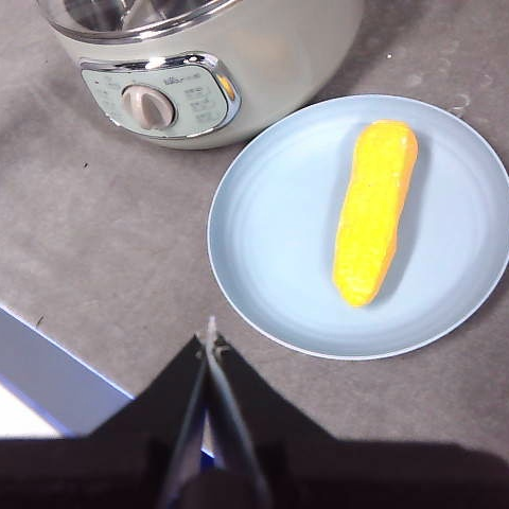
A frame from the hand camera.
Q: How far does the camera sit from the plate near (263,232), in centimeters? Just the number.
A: 36.6
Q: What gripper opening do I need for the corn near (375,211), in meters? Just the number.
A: 0.036
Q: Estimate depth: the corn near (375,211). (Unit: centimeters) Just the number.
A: 30.7
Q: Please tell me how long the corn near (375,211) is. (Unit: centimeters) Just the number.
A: 13.0
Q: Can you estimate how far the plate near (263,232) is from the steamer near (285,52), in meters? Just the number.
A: 0.128
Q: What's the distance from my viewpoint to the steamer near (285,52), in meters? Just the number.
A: 0.332
